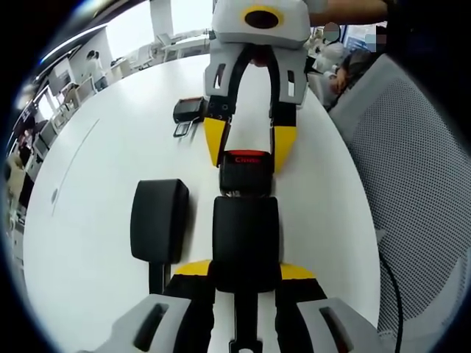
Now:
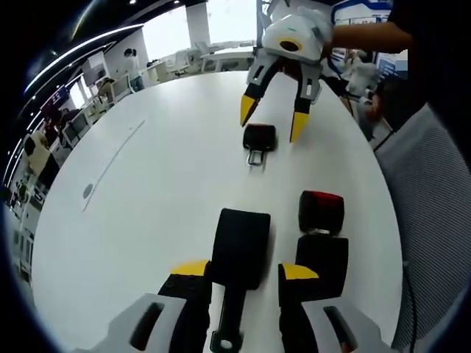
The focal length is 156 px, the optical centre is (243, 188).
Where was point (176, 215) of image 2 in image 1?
[115, 196]
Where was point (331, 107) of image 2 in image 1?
hidden
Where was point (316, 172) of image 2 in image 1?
[251, 134]
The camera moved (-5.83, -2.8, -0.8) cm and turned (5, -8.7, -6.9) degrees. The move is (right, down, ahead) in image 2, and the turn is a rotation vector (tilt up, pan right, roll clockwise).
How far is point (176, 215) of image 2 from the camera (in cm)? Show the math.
Match in image 1: (115, 196)
Lens distortion: too large to triangulate
Depth by eye ≈ 18.9 cm
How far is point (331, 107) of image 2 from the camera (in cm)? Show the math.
Match in image 1: hidden, so can't triangulate
Depth by eye ≈ 32.4 cm
